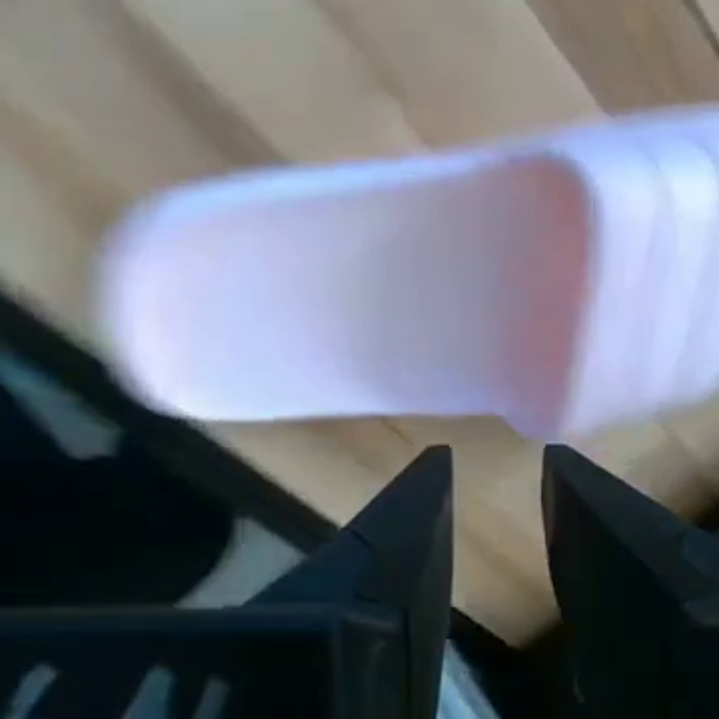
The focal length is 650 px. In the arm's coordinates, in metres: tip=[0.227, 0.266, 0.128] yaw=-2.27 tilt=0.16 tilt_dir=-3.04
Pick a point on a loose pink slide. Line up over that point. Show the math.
Loose pink slide: at (494, 270)
Where the gripper would land: (435, 261)
Gap right in the picture: about 0.019 m
Gap up in the picture: about -0.002 m
Picture right, in the arm's axes = (cos(yaw), sin(yaw)) = (cos(-2.27), sin(-2.27)) = (-0.644, -0.765)
Picture up, in the arm's axes = (-sin(yaw), cos(yaw)) = (0.765, -0.644)
Move = gap right * picture right + gap up * picture up = 0.019 * (-0.644, -0.765) + (-0.002) * (0.765, -0.644) = (-0.014, -0.013) m
New position = tip + move = (0.227, 0.266) + (-0.014, -0.013) = (0.213, 0.253) m
Length of the move = sqrt((-0.014)^2 + (-0.013)^2) = 0.019 m
Lined up to begin with (within 0.02 m)? 0.019 < 0.02, so yes
